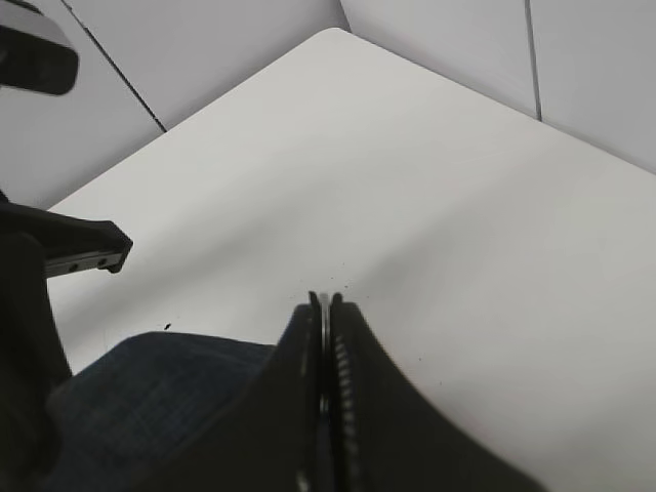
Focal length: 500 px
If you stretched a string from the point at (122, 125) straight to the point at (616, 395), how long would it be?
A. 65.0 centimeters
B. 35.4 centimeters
A

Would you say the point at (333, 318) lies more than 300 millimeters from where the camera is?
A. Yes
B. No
B

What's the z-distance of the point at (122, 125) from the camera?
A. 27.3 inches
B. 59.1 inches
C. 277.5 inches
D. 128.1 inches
A

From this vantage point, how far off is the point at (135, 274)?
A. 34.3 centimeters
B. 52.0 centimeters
B

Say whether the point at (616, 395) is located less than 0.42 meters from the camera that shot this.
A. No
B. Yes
B

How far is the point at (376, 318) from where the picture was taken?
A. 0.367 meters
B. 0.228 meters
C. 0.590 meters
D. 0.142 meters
A

